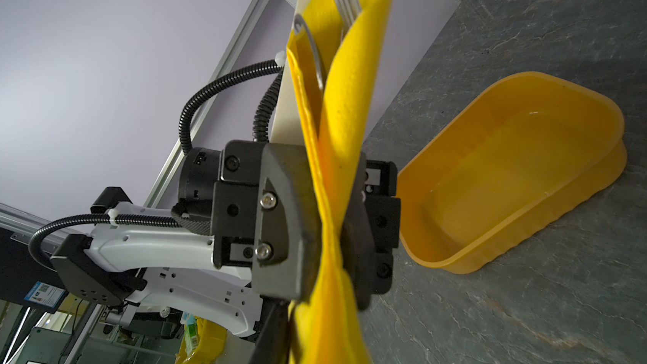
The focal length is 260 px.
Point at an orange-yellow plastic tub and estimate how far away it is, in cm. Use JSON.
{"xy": [508, 170], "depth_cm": 34.5}
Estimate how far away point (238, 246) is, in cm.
14.2
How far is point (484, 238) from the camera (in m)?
0.273
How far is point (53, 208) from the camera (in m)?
0.629
